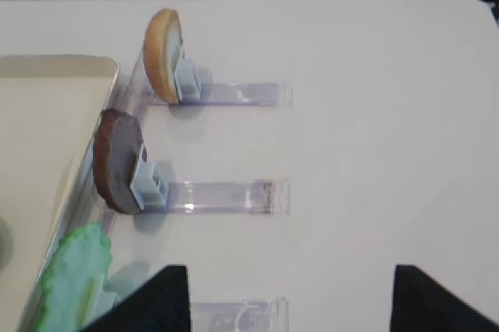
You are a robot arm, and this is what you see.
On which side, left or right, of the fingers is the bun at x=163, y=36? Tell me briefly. To reach the bun at x=163, y=36, the hand has to go left.
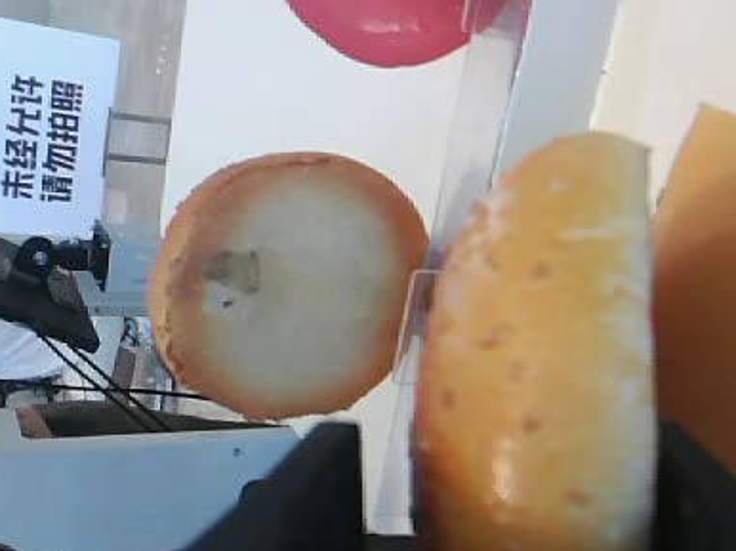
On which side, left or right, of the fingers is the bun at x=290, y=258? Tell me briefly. To reach the bun at x=290, y=258, the hand has to go left.
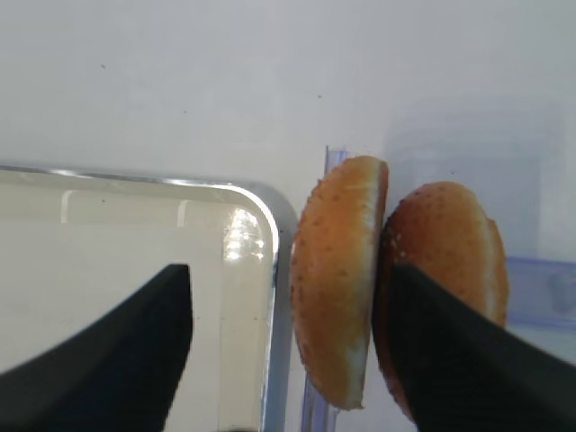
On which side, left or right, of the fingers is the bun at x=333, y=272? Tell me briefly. To reach the bun at x=333, y=272, the hand has to go right.
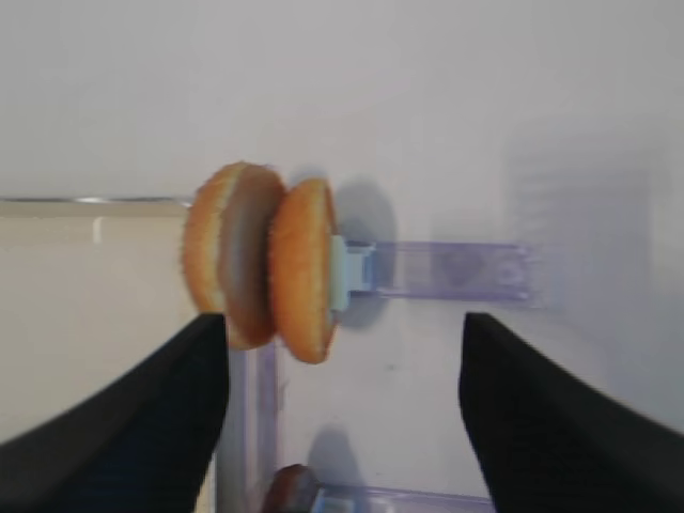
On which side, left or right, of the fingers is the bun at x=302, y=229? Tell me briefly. To reach the bun at x=302, y=229, the hand has to go left.
